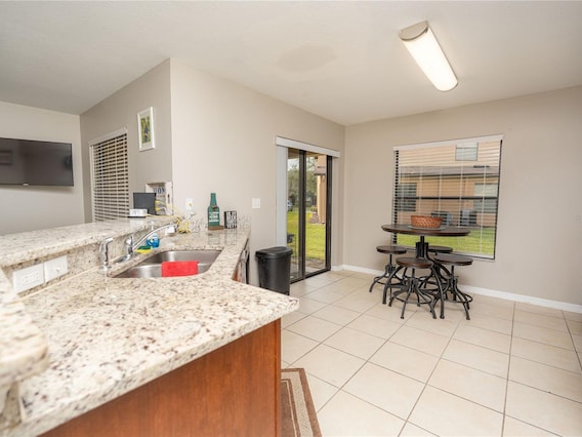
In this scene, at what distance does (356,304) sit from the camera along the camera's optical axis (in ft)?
11.4

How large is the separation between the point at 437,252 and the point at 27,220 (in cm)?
561

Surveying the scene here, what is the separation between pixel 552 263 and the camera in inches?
135

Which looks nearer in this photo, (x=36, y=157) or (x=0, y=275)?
(x=0, y=275)

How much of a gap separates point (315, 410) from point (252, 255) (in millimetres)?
1957

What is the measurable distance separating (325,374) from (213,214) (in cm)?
174

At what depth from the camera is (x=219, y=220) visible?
296 centimetres

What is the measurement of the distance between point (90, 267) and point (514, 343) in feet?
10.9

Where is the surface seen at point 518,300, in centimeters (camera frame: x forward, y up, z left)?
(363, -102, -284)

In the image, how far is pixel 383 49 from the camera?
2415 mm

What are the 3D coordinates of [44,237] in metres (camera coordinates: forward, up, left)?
(1.21, -0.08, 1.07)

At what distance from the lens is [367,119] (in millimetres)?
4564

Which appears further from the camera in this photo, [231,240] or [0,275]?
[231,240]

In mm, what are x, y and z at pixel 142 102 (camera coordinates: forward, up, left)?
(2924, 1208, 1542)

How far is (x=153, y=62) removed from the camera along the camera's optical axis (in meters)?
2.63

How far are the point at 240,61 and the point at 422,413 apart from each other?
304 cm

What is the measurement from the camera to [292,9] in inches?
74.6

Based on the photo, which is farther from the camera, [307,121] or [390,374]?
[307,121]

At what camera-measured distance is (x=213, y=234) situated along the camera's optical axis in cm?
259

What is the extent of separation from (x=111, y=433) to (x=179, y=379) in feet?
0.56

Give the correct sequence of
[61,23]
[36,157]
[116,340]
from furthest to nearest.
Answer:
[36,157] > [61,23] > [116,340]

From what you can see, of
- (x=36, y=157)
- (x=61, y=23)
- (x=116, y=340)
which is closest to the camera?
(x=116, y=340)

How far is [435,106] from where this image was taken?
12.8 feet
